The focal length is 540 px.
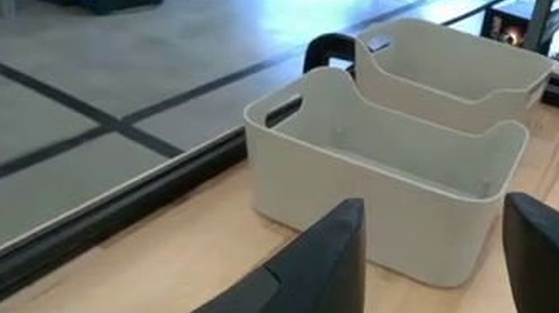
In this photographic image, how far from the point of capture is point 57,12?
10.478ft

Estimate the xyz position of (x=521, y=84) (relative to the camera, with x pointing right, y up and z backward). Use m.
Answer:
(0.268, 0.080, -0.562)

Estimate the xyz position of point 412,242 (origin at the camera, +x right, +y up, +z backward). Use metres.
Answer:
(0.089, -0.057, -0.352)

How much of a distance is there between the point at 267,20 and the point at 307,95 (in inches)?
115.06

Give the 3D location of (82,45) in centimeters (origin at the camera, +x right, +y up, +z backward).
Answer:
(-93.6, 54.5, -281.7)

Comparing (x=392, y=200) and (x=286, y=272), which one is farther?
(x=392, y=200)

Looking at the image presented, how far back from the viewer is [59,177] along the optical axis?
6.099ft

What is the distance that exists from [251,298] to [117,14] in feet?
11.140

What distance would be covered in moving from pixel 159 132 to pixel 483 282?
186.2 cm

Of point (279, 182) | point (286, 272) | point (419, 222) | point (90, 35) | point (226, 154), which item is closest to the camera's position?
point (286, 272)

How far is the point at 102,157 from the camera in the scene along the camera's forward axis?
1970 mm

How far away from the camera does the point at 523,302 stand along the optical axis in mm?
90

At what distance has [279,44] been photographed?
2.990m

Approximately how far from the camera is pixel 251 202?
0.442 metres

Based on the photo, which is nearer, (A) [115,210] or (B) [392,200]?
(B) [392,200]

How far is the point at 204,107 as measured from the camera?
2.309 m

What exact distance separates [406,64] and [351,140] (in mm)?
170

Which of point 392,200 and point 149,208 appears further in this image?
point 149,208

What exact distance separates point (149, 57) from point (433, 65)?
2282mm

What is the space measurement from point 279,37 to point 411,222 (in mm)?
2842

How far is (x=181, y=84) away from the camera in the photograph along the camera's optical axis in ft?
8.205

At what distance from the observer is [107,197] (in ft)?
1.372

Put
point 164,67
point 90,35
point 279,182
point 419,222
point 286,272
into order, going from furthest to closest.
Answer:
point 90,35 > point 164,67 > point 279,182 > point 419,222 > point 286,272
